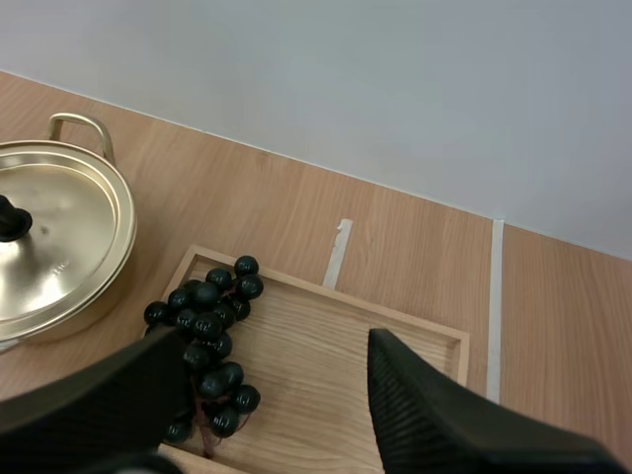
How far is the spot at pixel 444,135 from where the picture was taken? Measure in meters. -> 0.353 m
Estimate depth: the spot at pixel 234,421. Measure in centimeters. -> 25.9 cm
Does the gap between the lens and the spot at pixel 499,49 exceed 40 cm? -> No
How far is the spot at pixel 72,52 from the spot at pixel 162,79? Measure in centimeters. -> 9.9 cm
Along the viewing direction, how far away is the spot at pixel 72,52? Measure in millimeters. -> 393 mm
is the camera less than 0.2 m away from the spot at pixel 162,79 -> No
